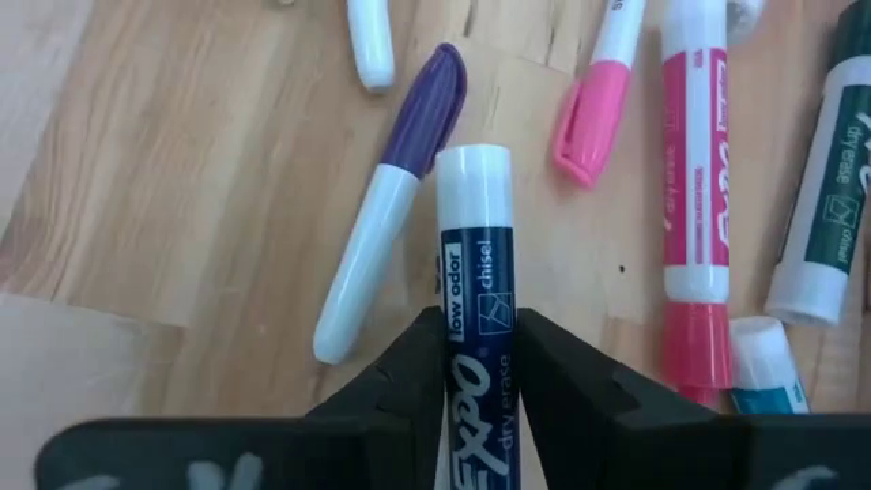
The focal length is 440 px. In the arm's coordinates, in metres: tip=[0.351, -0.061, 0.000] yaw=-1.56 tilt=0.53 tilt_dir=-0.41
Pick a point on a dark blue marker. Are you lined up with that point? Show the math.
Dark blue marker: at (475, 368)
Where the gripper would land: (479, 321)
Gap right in the picture ≈ -0.006 m
Gap up in the picture ≈ -0.009 m
Picture right, in the arm's axes = (cos(yaw), sin(yaw)) = (cos(-1.56), sin(-1.56)) = (0.011, -1.000)
Picture up, in the arm's axes = (-sin(yaw), cos(yaw)) = (1.000, 0.011)
Move = gap right × picture right + gap up × picture up = -0.006 × (0.011, -1.000) + (-0.009) × (1.000, 0.011) = (-0.009, 0.006) m
Target = tip + move = (0.351, -0.061) + (-0.009, 0.006) = (0.342, -0.055) m
Length of the move = √((-0.009)² + 0.006²) = 0.011 m
Lined up (within 0.02 m)? 0.011 < 0.02, so yes
